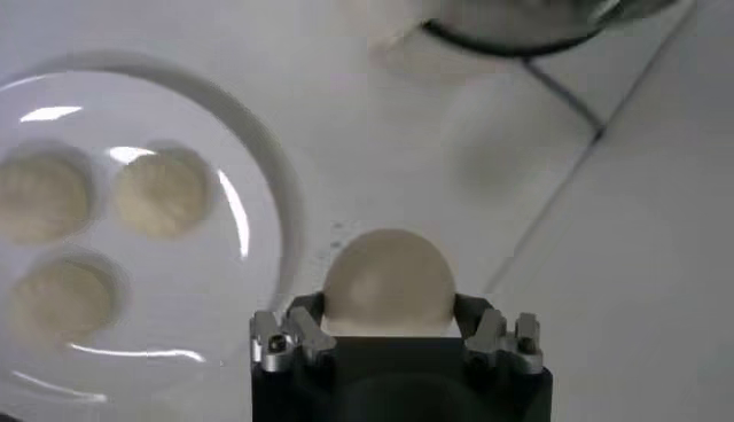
Question: What's the distance to the spot at pixel (384, 349) from the camera position (cm)? Number only.
Answer: 15.9

Question: As seen in the photo, which lies farther from the camera: the spot at pixel (15, 203) or the spot at pixel (489, 254)?
Answer: spot at pixel (489, 254)

Question: What's the camera depth reading for the spot at pixel (607, 107) (cm)? Number only.
Answer: 47.8

Question: distance camera the spot at pixel (629, 307)
In cm, please. Number only.
Answer: 52.6

Question: Depth estimate for the spot at pixel (552, 247), please. In cm, please. Number only.
Answer: 48.4

Question: Estimate the camera's range to the spot at pixel (243, 127). In cm, please. Number only.
Answer: 38.9

